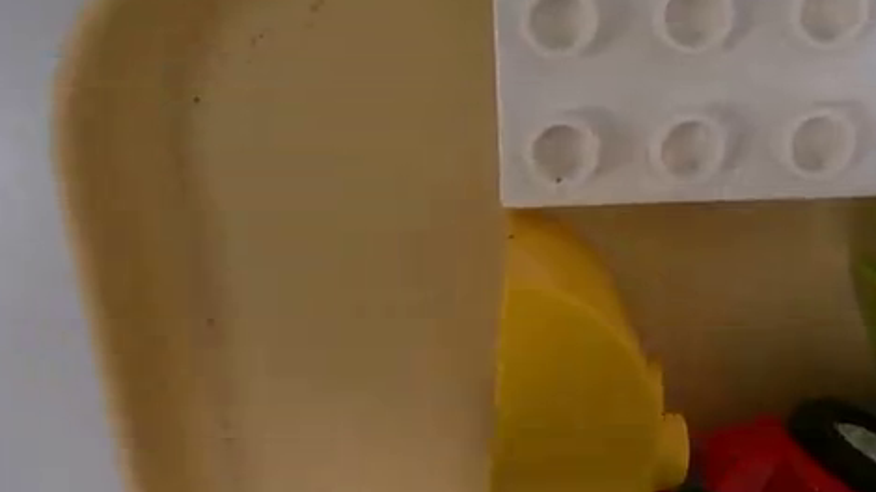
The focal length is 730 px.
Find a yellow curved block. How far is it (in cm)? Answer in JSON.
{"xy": [588, 444], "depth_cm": 8.7}
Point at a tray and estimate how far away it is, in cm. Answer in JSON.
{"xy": [276, 118], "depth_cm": 10.6}
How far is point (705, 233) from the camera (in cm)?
10.9
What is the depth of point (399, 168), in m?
0.108
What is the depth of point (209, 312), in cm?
11.6
